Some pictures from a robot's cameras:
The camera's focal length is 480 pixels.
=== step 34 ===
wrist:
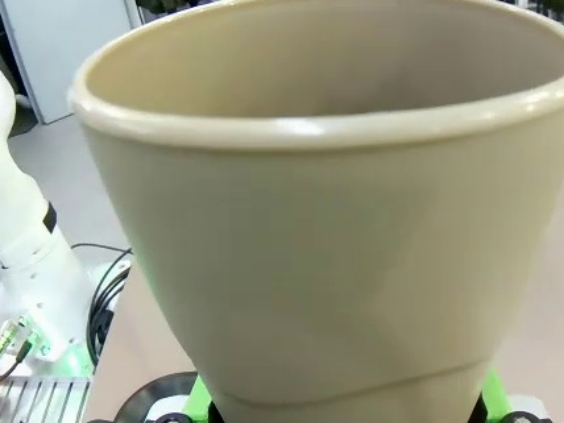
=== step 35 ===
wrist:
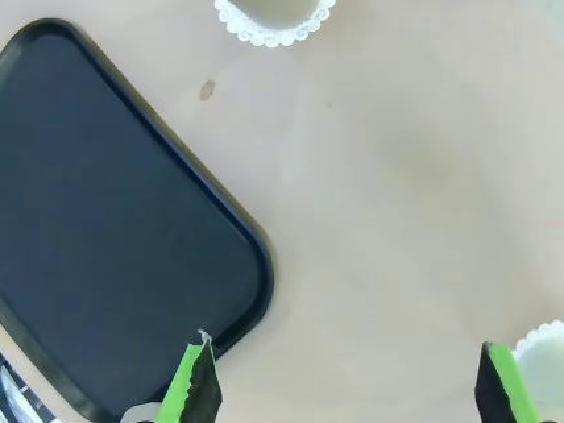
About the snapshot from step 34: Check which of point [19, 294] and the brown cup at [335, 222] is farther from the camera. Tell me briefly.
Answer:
Point [19, 294] is further away.
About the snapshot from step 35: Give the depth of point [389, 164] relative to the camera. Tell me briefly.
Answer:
Roughly 36 centimeters from the viewpoint.
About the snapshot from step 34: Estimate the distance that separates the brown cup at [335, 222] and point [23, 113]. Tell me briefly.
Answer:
It comes to 485 centimeters.
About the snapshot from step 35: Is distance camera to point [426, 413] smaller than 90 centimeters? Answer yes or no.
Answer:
Yes
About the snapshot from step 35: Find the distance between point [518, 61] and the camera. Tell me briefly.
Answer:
The camera is 33 centimeters from point [518, 61].
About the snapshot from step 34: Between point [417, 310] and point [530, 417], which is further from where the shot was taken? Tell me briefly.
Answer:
Point [530, 417] lies farther out.
